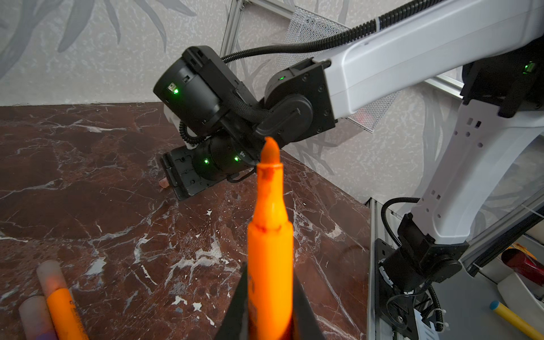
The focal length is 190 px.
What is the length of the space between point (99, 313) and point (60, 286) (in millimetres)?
46

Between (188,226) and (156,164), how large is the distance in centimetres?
15.8

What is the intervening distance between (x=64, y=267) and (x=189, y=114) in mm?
215

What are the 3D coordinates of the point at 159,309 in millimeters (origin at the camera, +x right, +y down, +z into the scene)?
(-49, 57, 83)

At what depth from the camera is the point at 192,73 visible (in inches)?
6.99

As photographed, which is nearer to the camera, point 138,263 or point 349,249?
point 138,263

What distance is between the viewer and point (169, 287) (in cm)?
9.0

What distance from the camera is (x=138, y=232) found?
271 millimetres

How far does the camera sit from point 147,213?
11.79 inches

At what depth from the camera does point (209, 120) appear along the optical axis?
0.191 m

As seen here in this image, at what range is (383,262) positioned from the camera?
0.395 meters

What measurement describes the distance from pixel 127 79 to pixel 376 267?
2.505 ft

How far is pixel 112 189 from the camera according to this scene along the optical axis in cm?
30.7

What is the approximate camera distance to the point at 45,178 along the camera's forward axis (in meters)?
0.277

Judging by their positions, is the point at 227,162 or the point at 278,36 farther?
the point at 278,36

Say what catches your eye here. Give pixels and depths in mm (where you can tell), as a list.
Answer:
- capped purple pen [35,321]
- capped orange pen [60,303]: 180 mm

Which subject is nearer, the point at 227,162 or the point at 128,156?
the point at 227,162

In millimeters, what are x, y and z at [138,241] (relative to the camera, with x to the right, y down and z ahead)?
(-182, 93, 262)
